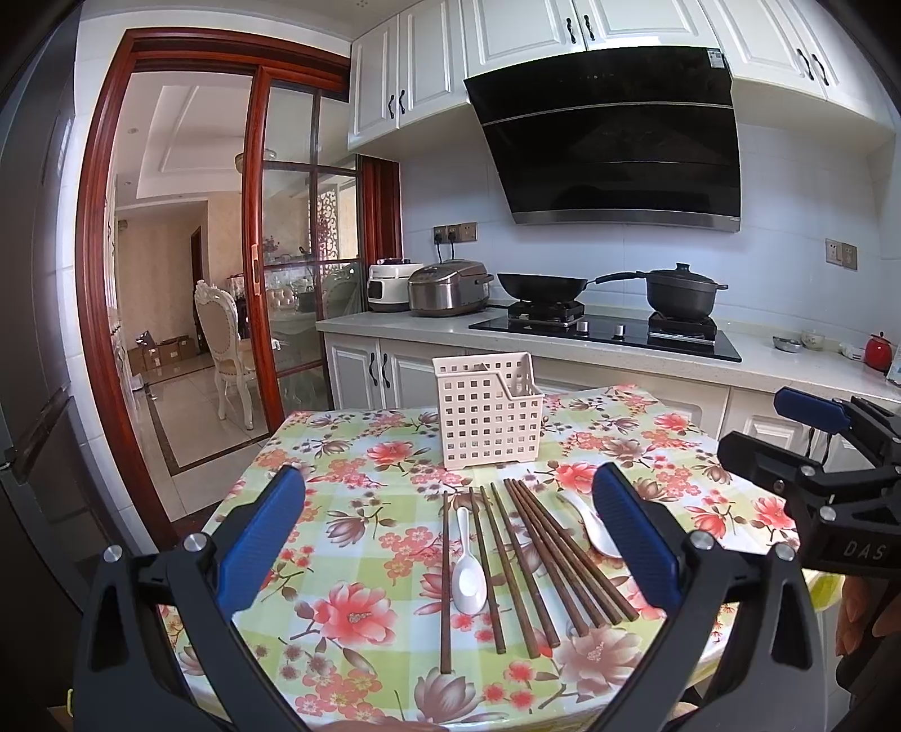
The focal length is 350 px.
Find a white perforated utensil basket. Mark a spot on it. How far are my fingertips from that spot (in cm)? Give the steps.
Where the fingertips would meet: at (448, 461), depth ≈ 13.1 cm
White perforated utensil basket: at (489, 397), depth ≈ 46.1 cm
Forward = object depth - fingertip depth = 46.1 - 13.1 = 33.0 cm
Right of the fingertips ≈ 5.4 cm
Down from the fingertips ≈ 0.2 cm
Total distance = √(forward² + right² + down²) = √(33.0² + 5.4² + 0.2²) = 33.4 cm
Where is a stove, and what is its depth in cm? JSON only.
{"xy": [661, 334], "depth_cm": 85.1}
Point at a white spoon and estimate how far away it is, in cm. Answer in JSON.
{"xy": [467, 583], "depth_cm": 27.6}
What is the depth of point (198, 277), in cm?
453.8
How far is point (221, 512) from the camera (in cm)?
37.7
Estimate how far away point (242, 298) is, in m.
4.230
